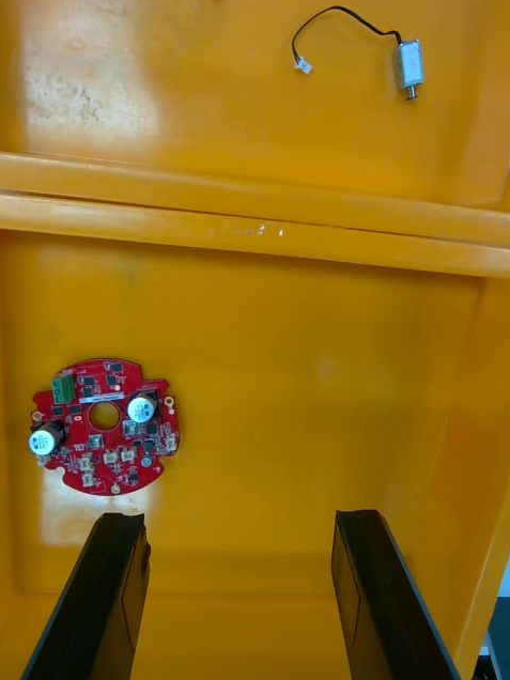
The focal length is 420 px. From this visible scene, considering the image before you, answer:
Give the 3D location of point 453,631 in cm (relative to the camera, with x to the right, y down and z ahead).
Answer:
(13.3, 19.4, 28.6)

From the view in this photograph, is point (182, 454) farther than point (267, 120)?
Yes

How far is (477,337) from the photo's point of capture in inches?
10.97

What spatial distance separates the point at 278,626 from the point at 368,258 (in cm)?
28.2

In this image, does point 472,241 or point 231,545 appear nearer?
point 472,241

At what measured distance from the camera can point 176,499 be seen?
300 mm

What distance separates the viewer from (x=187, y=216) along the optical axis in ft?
0.599

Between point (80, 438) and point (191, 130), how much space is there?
19.8cm

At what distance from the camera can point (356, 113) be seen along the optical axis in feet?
0.771

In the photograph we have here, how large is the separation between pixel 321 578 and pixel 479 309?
0.235 m

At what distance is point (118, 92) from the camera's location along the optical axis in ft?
0.720

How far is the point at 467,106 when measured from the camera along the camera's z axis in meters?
0.240

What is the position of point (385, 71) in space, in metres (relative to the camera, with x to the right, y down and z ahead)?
(0.073, -0.150, 0.230)

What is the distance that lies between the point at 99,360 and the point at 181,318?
0.189 ft

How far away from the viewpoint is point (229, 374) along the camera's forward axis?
27.5 cm

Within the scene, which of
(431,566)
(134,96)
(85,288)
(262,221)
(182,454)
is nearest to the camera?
(262,221)

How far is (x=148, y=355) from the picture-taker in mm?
265

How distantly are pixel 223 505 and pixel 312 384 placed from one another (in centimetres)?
11.1

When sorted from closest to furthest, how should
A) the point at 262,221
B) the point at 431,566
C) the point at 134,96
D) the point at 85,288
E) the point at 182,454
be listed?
the point at 262,221
the point at 134,96
the point at 85,288
the point at 182,454
the point at 431,566

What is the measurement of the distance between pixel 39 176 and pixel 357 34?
183 mm

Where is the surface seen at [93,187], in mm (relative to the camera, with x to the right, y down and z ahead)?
(-69, -65, 176)

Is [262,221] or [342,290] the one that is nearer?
[262,221]

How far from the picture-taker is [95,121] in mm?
223
